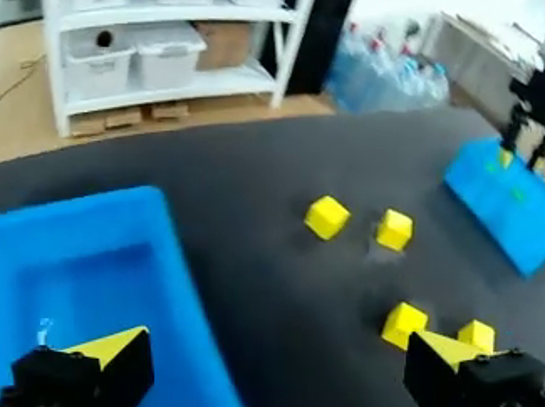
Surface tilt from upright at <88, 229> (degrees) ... 2
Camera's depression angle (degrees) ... 46
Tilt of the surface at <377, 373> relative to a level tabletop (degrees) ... 0
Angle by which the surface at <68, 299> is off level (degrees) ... 1
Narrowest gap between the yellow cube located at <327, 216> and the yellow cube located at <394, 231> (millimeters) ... 46
